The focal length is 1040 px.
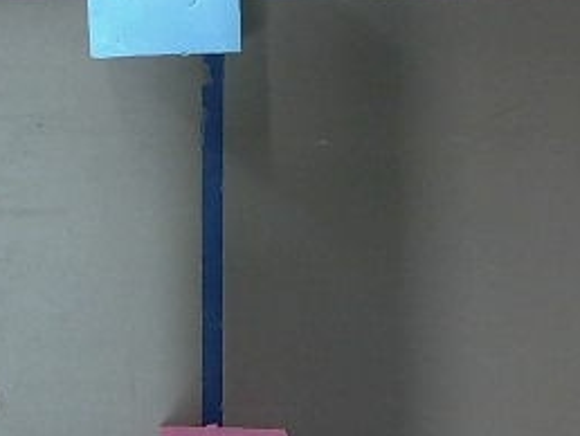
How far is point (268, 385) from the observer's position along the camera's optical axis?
0.504 metres

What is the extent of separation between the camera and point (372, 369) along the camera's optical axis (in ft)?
1.669

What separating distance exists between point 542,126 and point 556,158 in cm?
1.6

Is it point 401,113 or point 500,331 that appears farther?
point 500,331

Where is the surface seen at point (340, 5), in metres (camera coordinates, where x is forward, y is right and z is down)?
(0.466, 0.023, -0.095)

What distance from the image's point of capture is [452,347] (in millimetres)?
511

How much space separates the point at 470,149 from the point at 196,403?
0.174m

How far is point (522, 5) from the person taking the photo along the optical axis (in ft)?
1.564

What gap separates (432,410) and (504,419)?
35 mm

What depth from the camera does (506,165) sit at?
1.619 feet

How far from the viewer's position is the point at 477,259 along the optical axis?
1.648 feet

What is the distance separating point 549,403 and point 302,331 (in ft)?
0.405

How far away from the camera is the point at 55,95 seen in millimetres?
458

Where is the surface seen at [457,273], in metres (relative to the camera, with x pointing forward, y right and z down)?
(0.503, 0.077, 0.025)

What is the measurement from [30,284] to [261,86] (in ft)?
0.461

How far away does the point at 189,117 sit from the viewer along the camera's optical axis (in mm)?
469

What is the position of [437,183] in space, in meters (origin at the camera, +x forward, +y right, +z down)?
(0.491, 0.067, -0.017)

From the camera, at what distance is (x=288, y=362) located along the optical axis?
0.503m

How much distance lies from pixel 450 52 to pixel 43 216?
199 mm

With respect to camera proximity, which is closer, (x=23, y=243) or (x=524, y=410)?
(x=23, y=243)

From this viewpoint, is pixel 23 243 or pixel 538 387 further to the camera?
pixel 538 387
